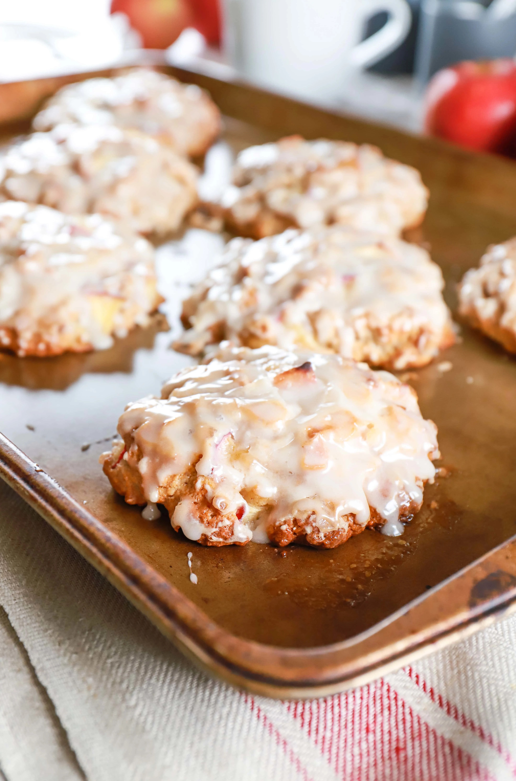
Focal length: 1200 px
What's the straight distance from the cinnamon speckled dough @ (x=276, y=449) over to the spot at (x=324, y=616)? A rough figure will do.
48 mm

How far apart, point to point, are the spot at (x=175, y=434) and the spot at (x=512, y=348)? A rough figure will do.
142 mm

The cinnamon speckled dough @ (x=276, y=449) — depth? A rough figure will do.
323 mm

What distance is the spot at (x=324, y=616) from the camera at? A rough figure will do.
298 mm

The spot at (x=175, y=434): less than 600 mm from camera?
yes

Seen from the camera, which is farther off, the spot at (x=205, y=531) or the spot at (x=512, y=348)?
the spot at (x=512, y=348)

